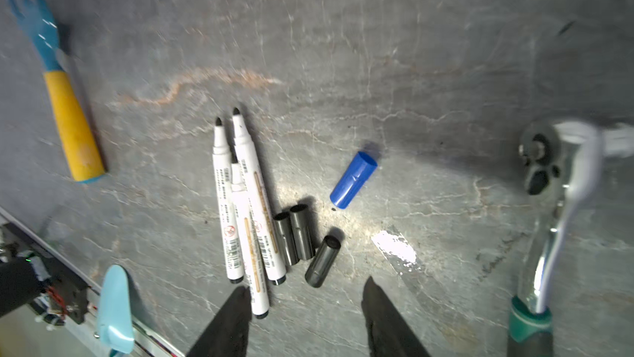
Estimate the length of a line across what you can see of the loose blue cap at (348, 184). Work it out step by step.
Actual span ≈ 3.6 cm
Edge pixels: (334, 205), (370, 155)
Span in pixels = √((370 - 334)² + (205 - 155)²) = 62 px
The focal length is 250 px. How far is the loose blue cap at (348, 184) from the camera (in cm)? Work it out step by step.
Depth = focal length · actual span / span in pixels = 250 · 3.6 / 62 = 14.5 cm
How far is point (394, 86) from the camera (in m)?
0.140
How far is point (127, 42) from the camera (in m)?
0.214
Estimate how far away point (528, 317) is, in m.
0.121
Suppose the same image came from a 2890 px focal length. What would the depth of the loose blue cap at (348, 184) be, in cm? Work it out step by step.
Depth = focal length · actual span / span in pixels = 2890 · 3.6 / 62 = 167.8 cm
